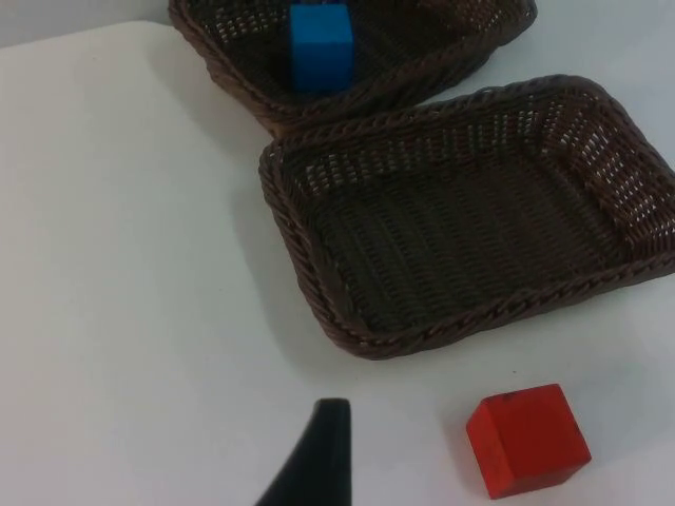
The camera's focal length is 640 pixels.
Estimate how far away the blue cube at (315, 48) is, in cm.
53.7
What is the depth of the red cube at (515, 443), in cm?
38.8
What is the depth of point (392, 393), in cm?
43.6
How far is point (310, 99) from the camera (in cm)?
57.0
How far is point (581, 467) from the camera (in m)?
0.383
